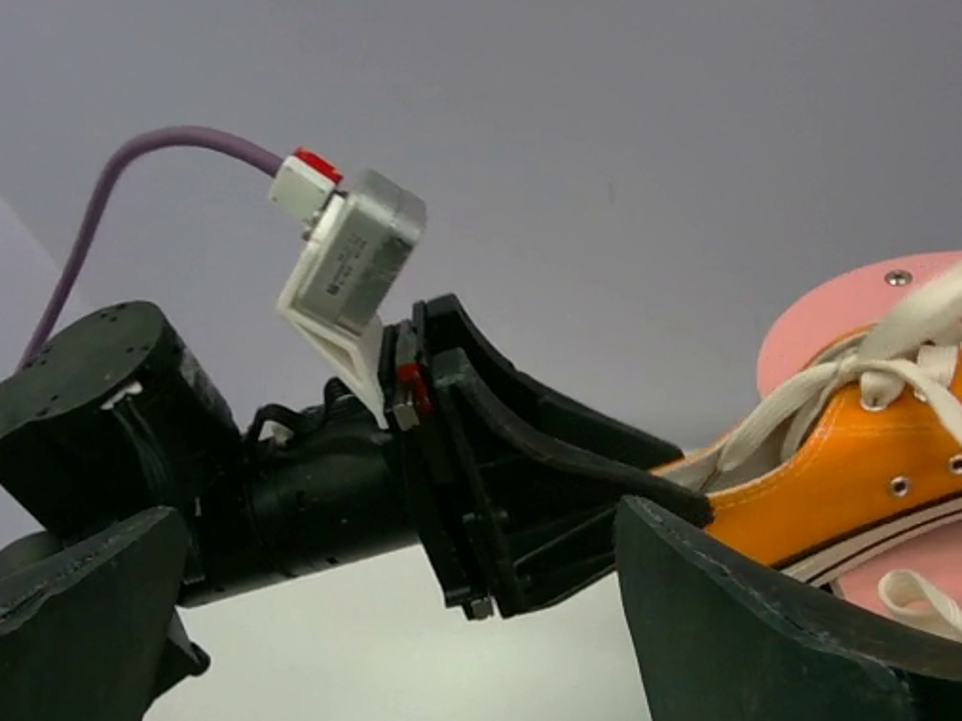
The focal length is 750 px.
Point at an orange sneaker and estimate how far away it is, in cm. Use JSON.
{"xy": [894, 441], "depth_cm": 25.6}
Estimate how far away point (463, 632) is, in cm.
74.6
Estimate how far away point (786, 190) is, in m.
0.566
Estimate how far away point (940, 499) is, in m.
0.261
